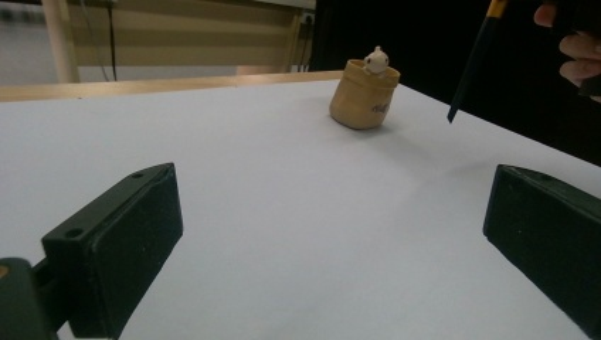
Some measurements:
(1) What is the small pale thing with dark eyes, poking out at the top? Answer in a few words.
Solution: A small figurine's head
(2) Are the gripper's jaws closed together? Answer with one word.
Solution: No
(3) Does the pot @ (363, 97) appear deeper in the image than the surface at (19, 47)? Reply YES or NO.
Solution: NO
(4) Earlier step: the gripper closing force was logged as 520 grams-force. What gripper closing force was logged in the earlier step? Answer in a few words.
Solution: 520 grams-force
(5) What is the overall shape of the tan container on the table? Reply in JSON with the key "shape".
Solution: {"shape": "cylindrical"}
